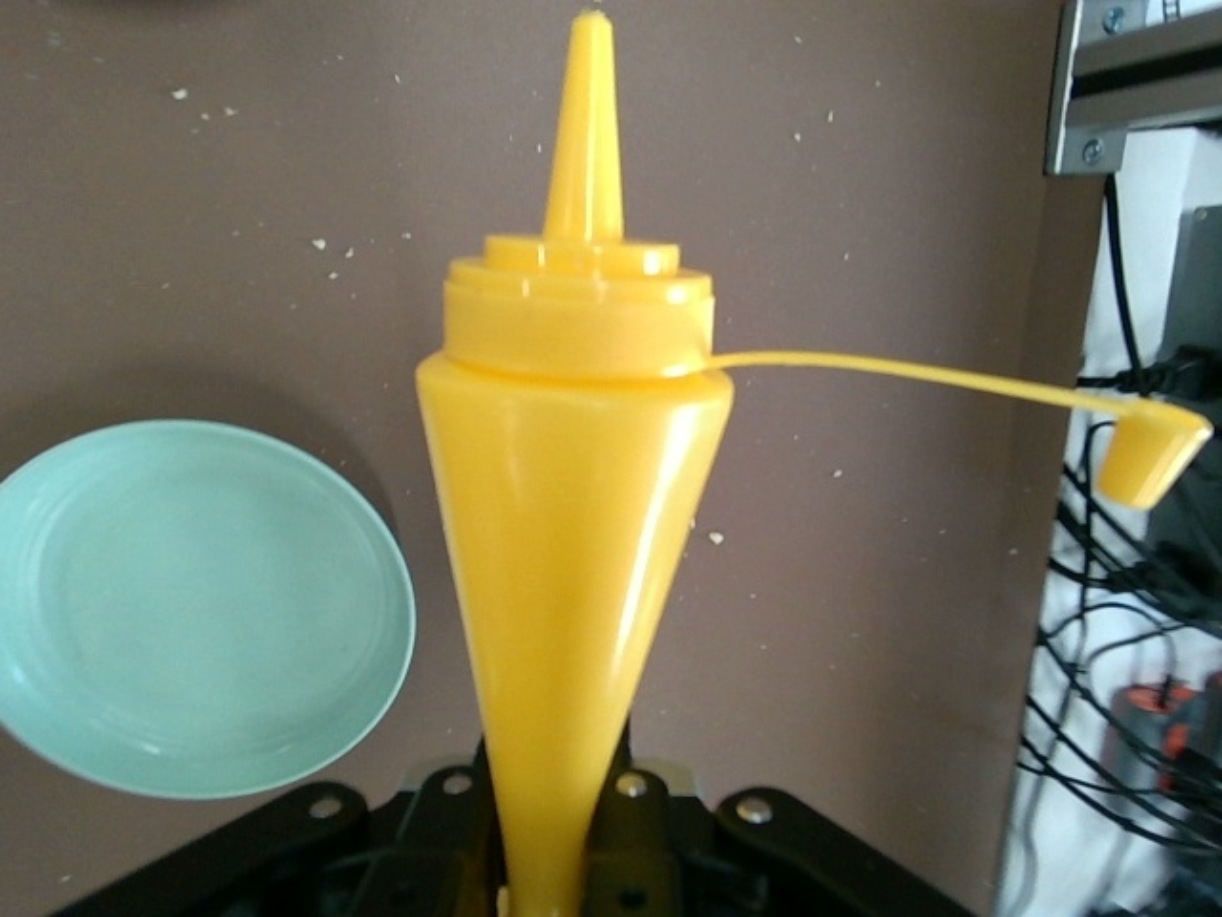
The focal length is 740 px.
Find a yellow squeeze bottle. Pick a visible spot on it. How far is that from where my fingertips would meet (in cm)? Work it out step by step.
Where the fingertips would meet: pixel (567, 731), depth: about 16.4 cm
Yellow squeeze bottle: pixel (575, 405), depth: about 7.8 cm
Forward = object depth - fingertip depth = 7.8 - 16.4 = -8.6 cm
Right of the fingertips: about 0.7 cm
Down from the fingertips: about -6.6 cm
Total distance = sqrt(forward^2 + right^2 + down^2) = sqrt((-8.6)^2 + 0.7^2 + (-6.6)^2) = 10.9 cm
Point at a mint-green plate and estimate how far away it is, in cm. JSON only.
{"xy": [210, 610], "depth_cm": 36.4}
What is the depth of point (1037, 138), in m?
0.380
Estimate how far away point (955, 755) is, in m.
0.509
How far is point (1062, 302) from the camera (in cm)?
41.3
